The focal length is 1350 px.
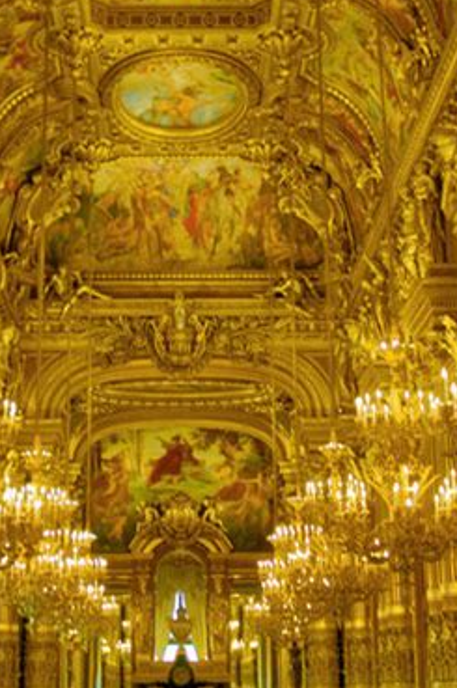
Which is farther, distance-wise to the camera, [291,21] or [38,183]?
[38,183]

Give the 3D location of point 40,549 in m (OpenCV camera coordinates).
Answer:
(-2.51, 2.73, 18.05)

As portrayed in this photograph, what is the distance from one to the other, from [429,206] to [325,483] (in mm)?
5066

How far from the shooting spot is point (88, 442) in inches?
1145

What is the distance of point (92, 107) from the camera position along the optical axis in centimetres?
2235

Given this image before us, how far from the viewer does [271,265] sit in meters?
27.5

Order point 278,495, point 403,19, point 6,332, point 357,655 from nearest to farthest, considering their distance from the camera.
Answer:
point 403,19 < point 6,332 < point 357,655 < point 278,495

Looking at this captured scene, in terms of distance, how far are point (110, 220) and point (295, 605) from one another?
9.35m

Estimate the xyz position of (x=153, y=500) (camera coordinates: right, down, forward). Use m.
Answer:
(-2.11, 4.42, 38.34)

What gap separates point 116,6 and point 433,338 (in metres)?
6.99

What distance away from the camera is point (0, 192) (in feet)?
78.0

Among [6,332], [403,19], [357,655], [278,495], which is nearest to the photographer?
[403,19]

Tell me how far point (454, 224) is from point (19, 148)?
8307 millimetres

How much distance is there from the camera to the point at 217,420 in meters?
31.8

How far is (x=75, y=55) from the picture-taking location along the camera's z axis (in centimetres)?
2042

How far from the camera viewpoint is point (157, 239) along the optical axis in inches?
1075

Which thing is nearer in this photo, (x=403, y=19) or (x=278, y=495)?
(x=403, y=19)

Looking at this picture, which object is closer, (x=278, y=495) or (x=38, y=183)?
(x=38, y=183)

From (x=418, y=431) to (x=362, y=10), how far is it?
9193 mm

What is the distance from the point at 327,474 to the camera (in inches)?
646

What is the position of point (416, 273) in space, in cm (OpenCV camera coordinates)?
(266, -100, 1907)

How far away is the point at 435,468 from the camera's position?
1878 cm

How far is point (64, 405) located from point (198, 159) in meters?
5.91
